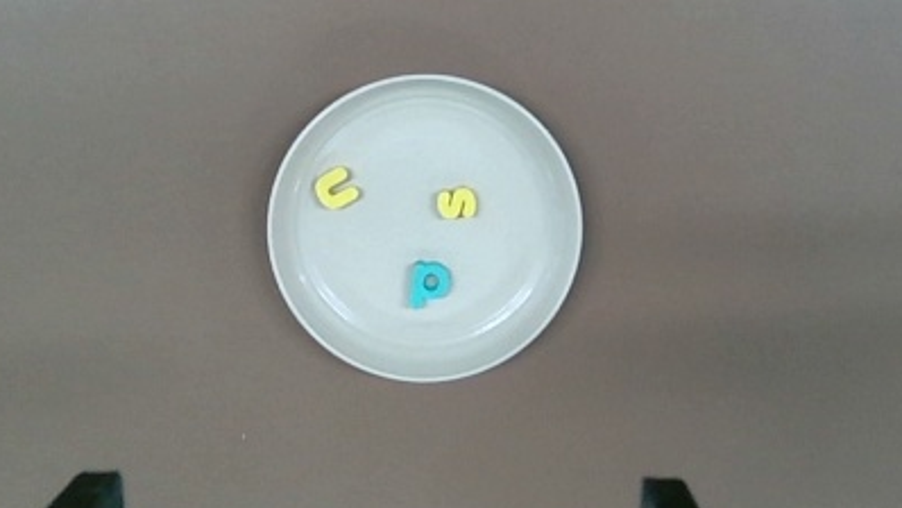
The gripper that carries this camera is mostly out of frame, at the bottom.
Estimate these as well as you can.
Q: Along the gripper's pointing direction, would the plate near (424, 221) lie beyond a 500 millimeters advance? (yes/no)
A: No.
